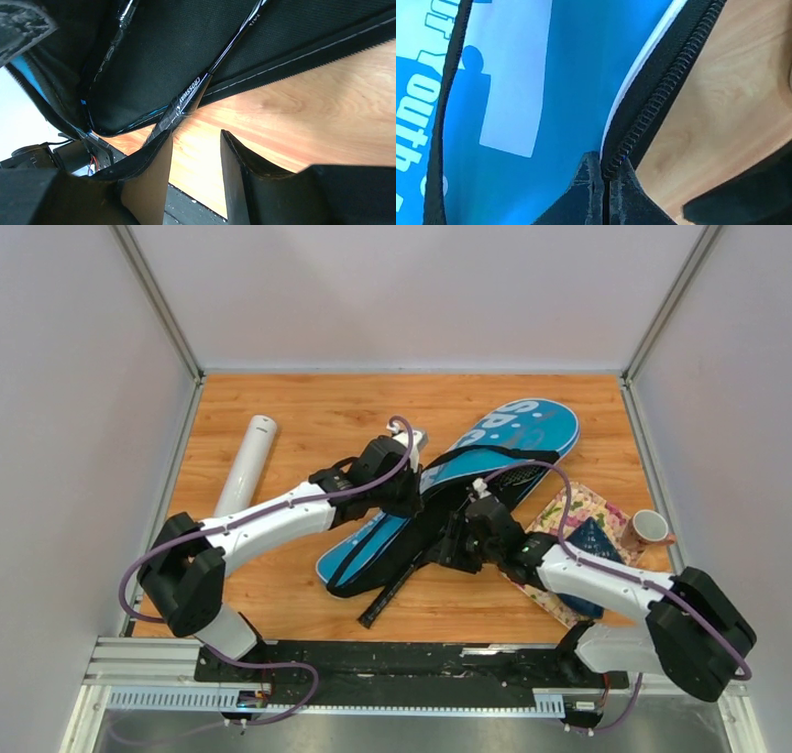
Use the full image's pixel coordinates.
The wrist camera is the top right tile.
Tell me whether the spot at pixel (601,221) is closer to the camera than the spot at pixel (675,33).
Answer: yes
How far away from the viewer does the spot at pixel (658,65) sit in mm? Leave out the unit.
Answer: 126
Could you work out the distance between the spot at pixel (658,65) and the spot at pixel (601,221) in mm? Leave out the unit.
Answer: 52
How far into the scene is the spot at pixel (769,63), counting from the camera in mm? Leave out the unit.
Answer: 311
